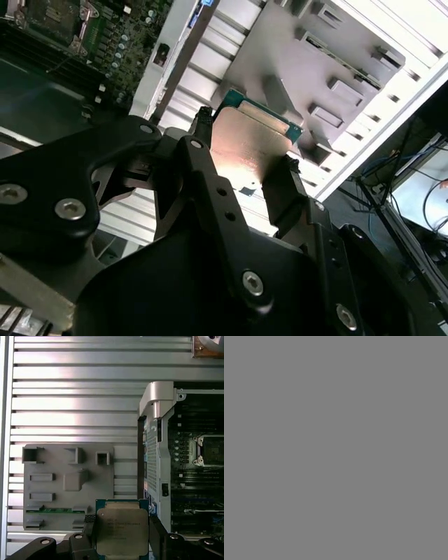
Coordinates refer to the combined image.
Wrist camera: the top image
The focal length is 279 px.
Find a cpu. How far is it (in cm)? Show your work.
Position in the image: (258, 132)
Endpoints: (212, 125), (275, 162)
Size in pixels = √((275 - 212)² + (162 - 125)²) = 73 px
Actual size ≈ 4.0 cm
Distance = focal length × actual size / size in pixels = 279 × 4.0 / 73 = 15.3 cm
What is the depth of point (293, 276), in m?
0.078
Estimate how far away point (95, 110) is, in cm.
40.8
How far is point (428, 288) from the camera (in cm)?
96.3
